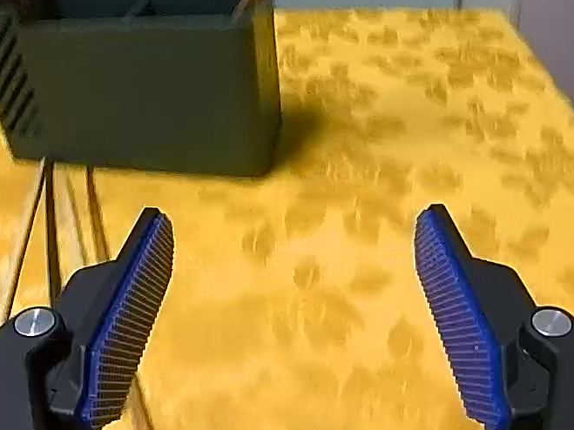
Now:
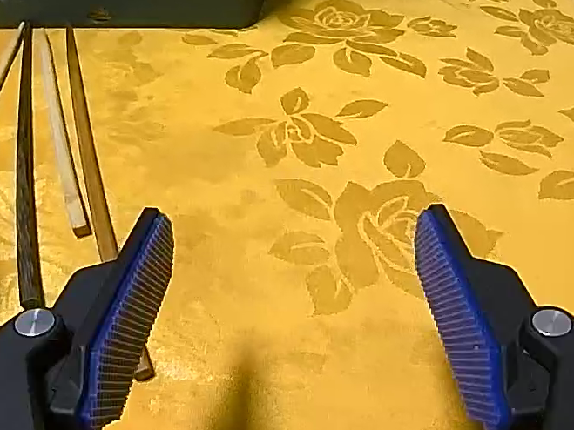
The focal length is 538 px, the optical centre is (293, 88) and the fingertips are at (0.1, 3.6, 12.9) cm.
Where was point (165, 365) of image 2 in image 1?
out of view
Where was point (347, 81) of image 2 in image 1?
[357, 247]
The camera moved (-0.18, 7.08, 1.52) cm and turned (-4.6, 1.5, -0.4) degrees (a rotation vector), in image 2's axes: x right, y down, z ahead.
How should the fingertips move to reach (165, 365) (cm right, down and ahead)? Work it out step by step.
Match in image 1: out of view, so can't triangulate
Depth ~ 14.9 cm
Right of the camera ~ -4.0 cm
Down from the camera ~ 8.7 cm
Offset = (right, down, depth) - fingertips = (-4.0, 8.7, 14.9) - (0.1, 3.6, 12.9) = (-4.1, 5.1, 2.0) cm
Between the fingers? no
